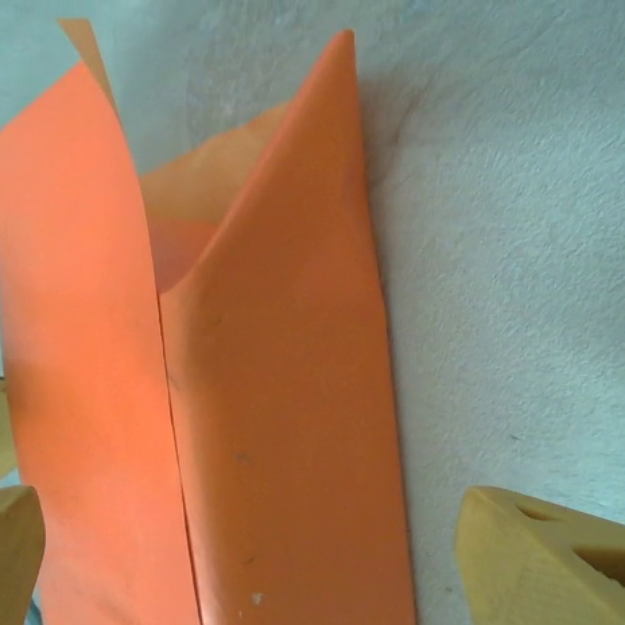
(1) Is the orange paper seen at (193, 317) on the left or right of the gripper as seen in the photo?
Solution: left
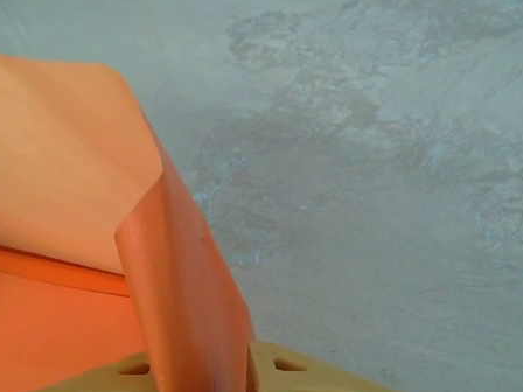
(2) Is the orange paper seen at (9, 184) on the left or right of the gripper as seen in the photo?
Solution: left
